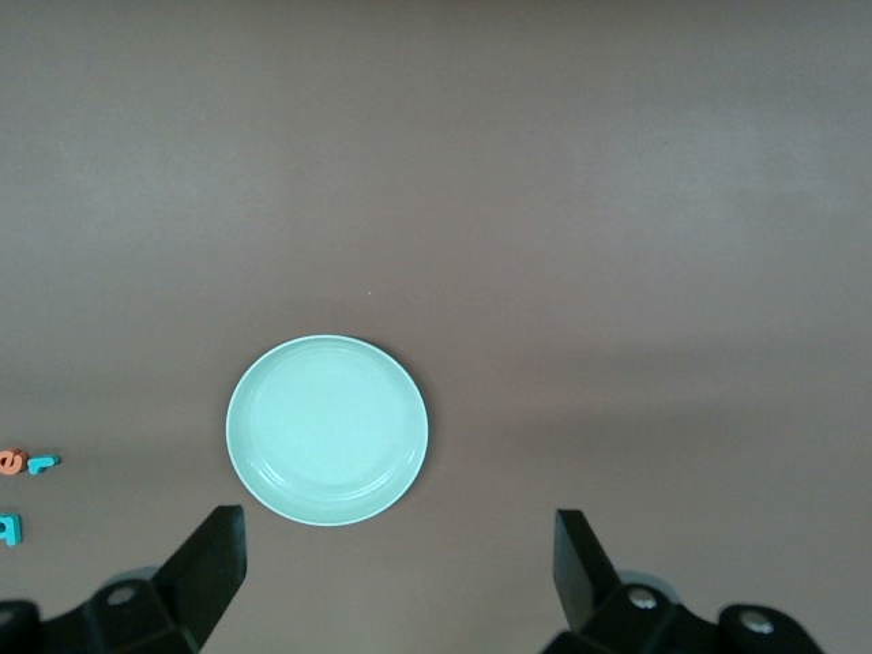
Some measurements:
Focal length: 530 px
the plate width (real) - 20 cm
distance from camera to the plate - 54 cm
